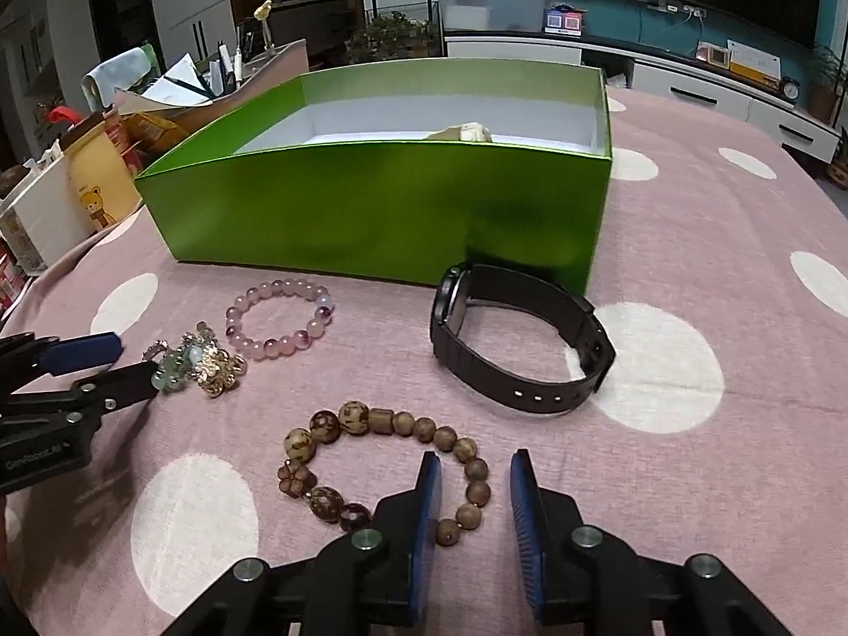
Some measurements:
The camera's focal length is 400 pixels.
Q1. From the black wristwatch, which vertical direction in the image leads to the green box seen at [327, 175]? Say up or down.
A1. up

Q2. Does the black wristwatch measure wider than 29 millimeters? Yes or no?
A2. yes

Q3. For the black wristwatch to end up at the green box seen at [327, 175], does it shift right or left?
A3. left

